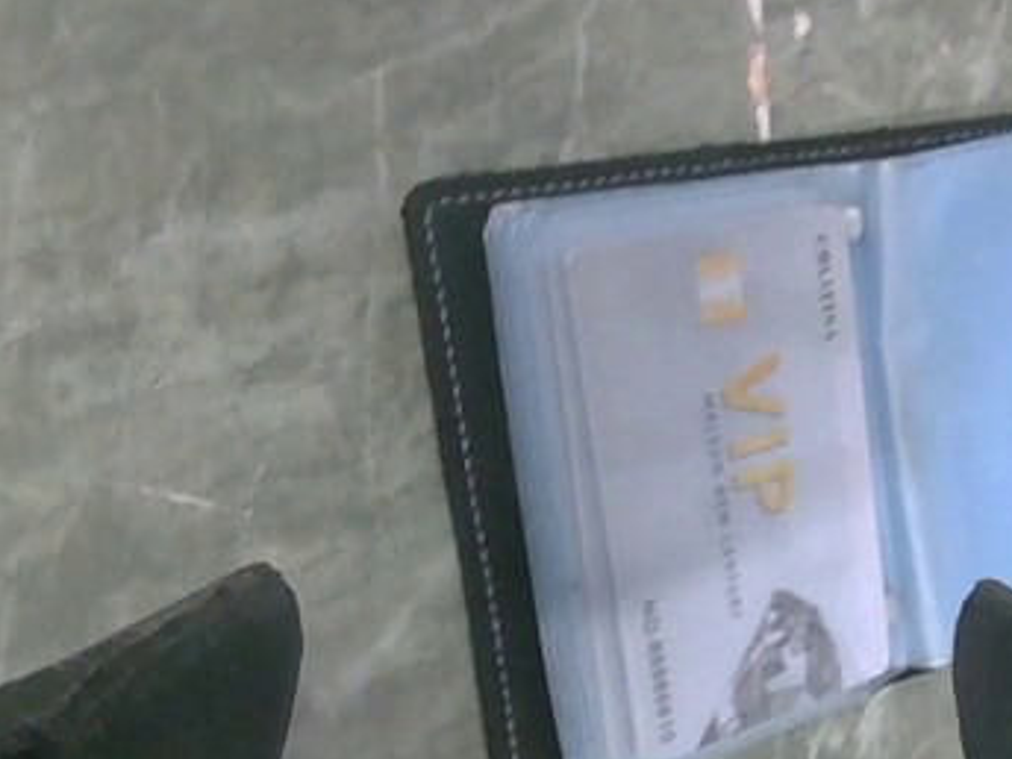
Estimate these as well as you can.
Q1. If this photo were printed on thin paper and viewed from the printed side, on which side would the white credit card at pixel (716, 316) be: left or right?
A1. Right.

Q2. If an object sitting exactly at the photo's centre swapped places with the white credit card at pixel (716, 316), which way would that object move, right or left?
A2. Right.

